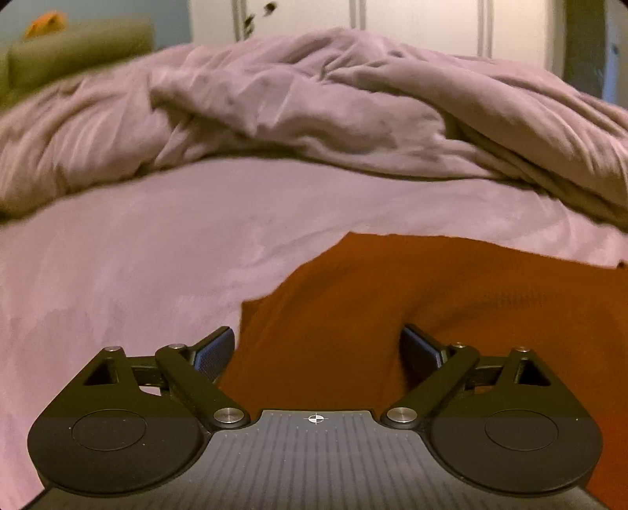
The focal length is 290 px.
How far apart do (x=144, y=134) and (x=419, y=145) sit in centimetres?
41.3

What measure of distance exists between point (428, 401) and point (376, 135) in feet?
1.10

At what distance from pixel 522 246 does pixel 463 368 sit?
0.681ft

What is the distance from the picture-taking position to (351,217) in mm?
271

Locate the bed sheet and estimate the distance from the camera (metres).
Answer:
(117, 254), 0.246 metres

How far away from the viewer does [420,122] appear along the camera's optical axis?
32.3cm

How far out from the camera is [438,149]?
0.32m

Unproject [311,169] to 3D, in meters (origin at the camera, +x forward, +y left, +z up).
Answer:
(0.363, 0.005, 0.115)

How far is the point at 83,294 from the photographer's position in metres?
0.20

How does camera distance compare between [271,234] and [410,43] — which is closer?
[271,234]

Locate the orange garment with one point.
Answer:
[392, 305]

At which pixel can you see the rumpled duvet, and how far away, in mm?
(314,97), 361 mm

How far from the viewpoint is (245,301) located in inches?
7.26

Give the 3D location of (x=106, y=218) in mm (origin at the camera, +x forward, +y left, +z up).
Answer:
(310, 270, 53)

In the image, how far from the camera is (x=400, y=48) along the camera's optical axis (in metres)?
0.62

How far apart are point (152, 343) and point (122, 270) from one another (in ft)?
0.33

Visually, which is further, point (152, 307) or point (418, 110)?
point (418, 110)

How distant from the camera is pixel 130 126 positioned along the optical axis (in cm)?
37.3

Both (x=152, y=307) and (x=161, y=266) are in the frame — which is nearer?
(x=152, y=307)

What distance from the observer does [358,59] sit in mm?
533
